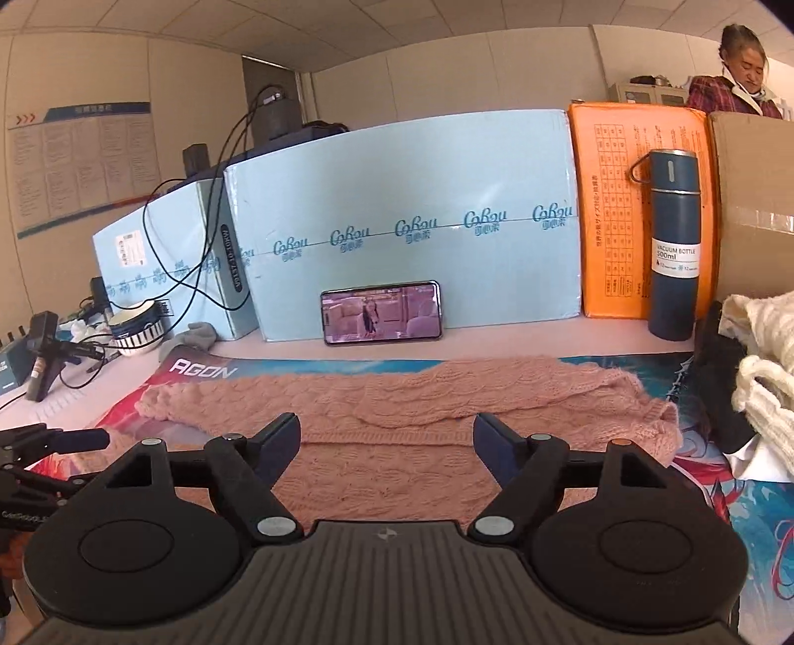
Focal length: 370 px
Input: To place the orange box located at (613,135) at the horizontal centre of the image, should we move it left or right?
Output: Left.
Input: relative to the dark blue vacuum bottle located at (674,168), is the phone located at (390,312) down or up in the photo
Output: Down.
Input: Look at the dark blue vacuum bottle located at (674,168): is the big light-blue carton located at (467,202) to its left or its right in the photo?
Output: Left.
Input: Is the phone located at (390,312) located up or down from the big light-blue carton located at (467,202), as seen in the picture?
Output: Down.
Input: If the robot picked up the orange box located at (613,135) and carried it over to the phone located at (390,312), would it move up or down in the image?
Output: Down.
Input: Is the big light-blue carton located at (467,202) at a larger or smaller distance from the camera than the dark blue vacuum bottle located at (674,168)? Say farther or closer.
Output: Farther.
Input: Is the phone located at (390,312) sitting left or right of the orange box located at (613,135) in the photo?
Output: Left.
